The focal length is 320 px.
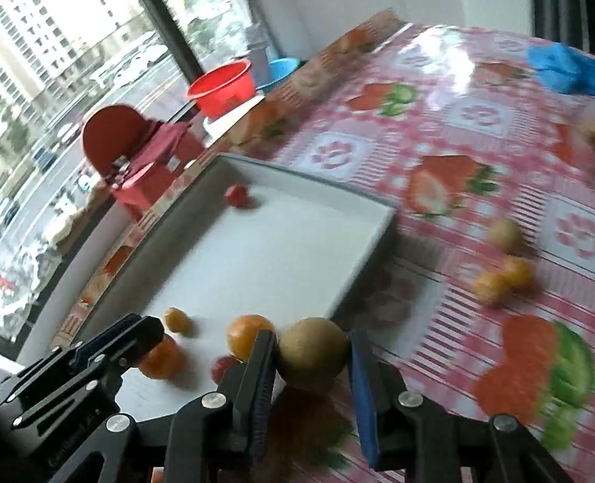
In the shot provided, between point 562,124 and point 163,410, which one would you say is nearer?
point 163,410

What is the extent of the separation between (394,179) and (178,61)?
1.656 metres

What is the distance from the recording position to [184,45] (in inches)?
54.95

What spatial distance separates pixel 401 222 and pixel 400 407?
0.658 ft

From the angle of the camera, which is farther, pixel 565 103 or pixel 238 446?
pixel 565 103

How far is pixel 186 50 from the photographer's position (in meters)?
1.411

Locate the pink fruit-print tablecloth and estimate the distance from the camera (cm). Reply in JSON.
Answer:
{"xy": [580, 237], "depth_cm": 18.2}

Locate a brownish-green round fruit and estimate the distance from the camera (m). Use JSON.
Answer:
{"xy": [313, 354], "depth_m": 0.102}

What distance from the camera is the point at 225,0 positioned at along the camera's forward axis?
146.1 cm

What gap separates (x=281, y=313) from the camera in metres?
0.237

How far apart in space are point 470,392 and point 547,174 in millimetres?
209

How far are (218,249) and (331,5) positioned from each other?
1.545m

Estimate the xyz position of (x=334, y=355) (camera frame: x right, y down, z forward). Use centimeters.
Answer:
(1.3, 3.9, 10.4)

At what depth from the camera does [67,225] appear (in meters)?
1.191

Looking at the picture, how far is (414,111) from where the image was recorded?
1.094ft

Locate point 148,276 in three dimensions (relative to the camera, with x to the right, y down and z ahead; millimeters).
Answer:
(-156, 35, 309)

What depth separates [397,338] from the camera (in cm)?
19.9

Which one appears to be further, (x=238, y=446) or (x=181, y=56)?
(x=181, y=56)

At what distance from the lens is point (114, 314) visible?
0.949ft
